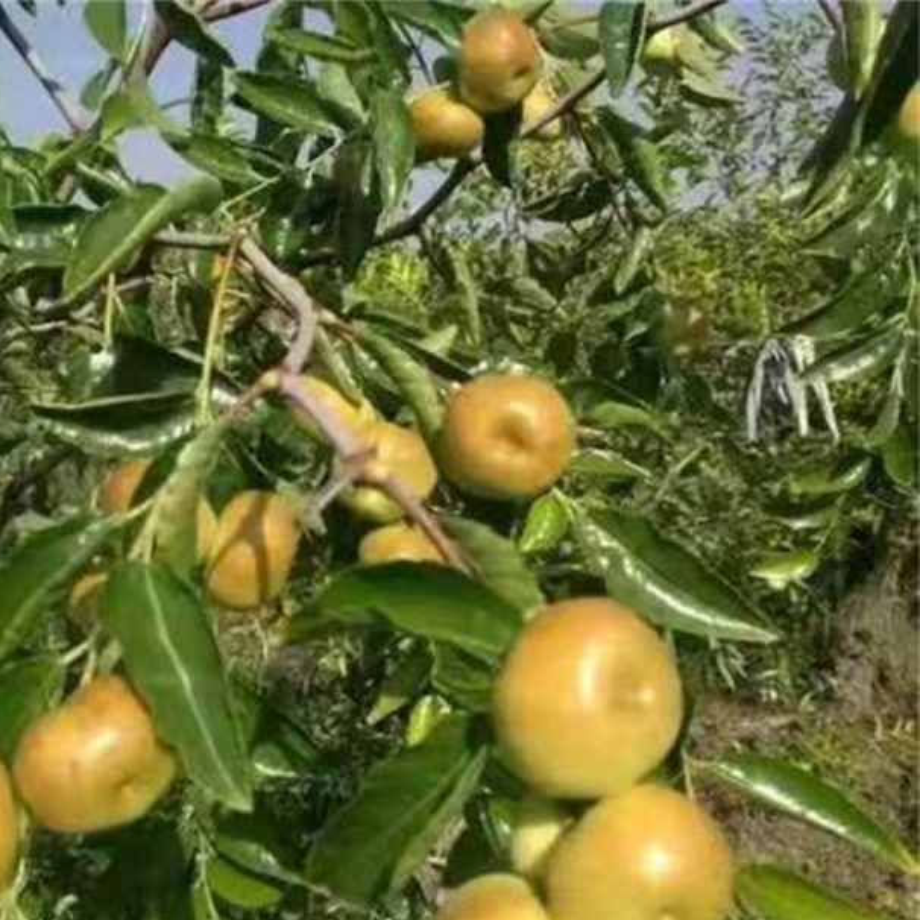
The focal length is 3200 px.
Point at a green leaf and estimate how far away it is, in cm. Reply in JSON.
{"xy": [181, 674], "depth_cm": 67.8}
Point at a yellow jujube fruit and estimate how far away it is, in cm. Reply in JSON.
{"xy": [586, 700], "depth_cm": 64.5}
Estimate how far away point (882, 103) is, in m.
0.881
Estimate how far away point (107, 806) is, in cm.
68.9
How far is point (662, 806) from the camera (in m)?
0.661
